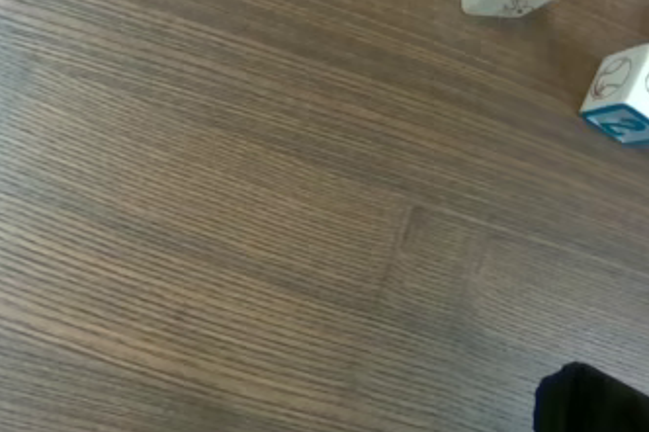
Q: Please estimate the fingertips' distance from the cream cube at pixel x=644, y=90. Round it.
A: Close to 24 cm.
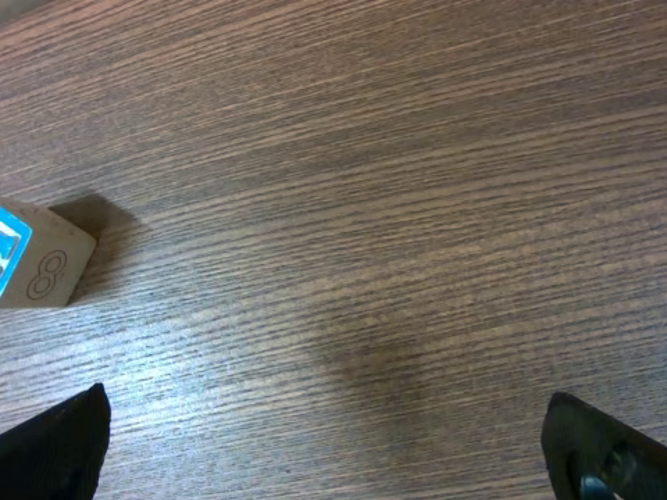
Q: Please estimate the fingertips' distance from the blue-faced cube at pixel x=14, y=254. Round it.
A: Close to 11 cm.
